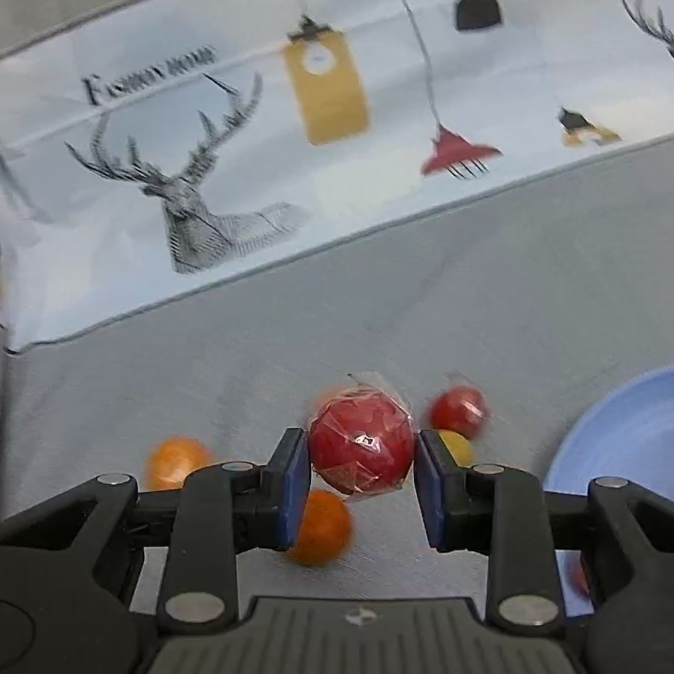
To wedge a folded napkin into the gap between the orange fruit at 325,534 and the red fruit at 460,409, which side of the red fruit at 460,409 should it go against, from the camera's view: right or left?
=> Left
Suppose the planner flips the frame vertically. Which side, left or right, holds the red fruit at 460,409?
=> Right
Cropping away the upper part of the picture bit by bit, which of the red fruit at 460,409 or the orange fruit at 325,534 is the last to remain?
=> The orange fruit
